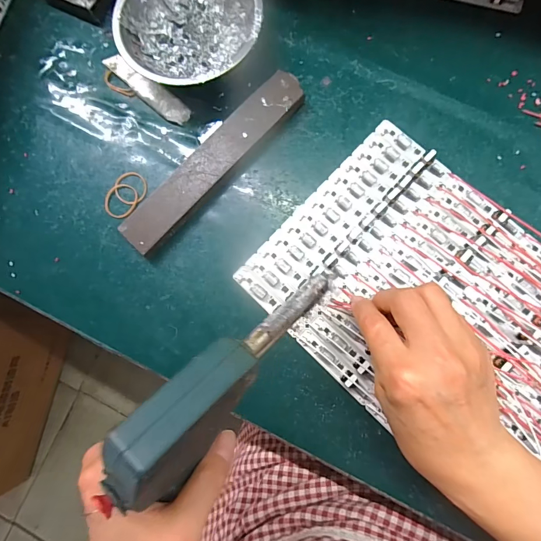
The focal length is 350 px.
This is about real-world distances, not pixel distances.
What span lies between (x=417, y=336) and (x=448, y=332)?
0.059 ft

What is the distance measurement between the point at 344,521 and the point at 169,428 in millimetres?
263

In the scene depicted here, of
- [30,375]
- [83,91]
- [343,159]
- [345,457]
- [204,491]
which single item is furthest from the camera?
[30,375]

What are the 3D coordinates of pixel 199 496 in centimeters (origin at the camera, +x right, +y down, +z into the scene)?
(-3.9, 12.5, 19.5)

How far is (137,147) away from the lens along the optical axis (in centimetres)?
32.8

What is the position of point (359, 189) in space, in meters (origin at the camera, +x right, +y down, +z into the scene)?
(0.076, -0.068, 0.298)

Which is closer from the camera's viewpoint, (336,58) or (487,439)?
(487,439)

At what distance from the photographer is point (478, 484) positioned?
7.97 inches

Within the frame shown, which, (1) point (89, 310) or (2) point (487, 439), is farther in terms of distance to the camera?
(1) point (89, 310)

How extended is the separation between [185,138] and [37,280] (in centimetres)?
18.9

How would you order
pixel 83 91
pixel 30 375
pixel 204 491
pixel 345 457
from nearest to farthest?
pixel 204 491
pixel 345 457
pixel 83 91
pixel 30 375

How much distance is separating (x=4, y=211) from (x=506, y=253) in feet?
1.452

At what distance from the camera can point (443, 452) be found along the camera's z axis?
0.664 feet

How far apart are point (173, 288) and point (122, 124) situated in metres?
0.165

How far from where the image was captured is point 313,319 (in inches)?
11.54

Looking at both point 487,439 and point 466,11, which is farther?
point 466,11

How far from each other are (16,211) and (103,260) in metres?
0.100

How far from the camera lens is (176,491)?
0.198 metres

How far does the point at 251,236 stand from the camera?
308mm

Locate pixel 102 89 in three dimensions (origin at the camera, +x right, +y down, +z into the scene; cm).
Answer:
(-16.2, -17.4, 33.9)

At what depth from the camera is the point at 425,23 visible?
0.316 m

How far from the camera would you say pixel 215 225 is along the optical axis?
312mm

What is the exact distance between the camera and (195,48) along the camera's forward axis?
1.076ft
